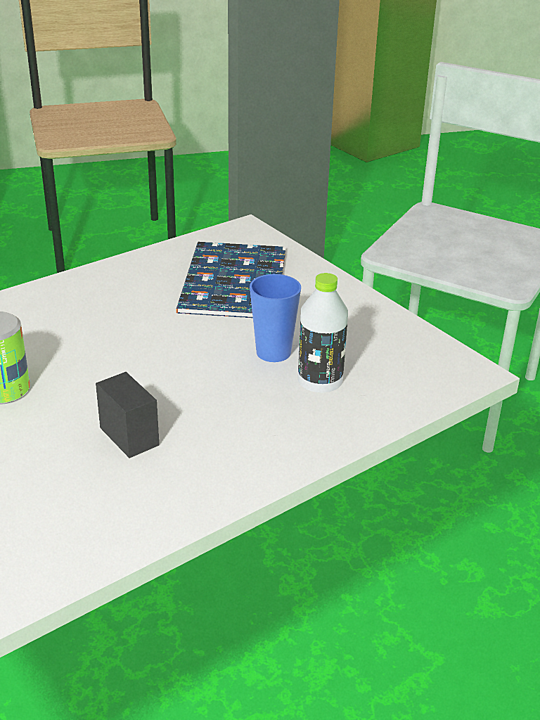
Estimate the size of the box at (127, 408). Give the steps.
Physical size: about 11.2 cm
Edge pixels: (124, 372), (132, 456)
Apparent size = sqrt((132 - 124)^2 + (456 - 372)^2) = 84 px
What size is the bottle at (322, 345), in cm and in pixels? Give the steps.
Physical size: about 17.4 cm
Edge pixels: (319, 392), (327, 272)
Apparent size = sqrt((327 - 319)^2 + (392 - 272)^2) = 120 px
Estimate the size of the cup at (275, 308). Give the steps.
Physical size: about 12.9 cm
Edge pixels: (275, 274), (275, 361)
Apparent size = 361 - 274 = 87 px
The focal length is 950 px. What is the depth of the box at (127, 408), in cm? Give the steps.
Depth = focal length * physical size / apparent size = 950 * 11.2 / 84 = 126.7 cm
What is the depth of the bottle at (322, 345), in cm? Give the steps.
Depth = focal length * physical size / apparent size = 950 * 17.4 / 120 = 137.8 cm
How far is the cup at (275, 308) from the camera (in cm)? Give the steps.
Depth = focal length * physical size / apparent size = 950 * 12.9 / 87 = 140.9 cm
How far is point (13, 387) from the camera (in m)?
1.30
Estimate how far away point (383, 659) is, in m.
1.93
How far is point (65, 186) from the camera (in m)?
3.81
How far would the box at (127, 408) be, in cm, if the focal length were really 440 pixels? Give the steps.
Depth = focal length * physical size / apparent size = 440 * 11.2 / 84 = 58.7 cm
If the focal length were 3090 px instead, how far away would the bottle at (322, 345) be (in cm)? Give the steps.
Depth = focal length * physical size / apparent size = 3090 * 17.4 / 120 = 448.0 cm
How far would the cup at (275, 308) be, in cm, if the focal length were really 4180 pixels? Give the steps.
Depth = focal length * physical size / apparent size = 4180 * 12.9 / 87 = 619.8 cm
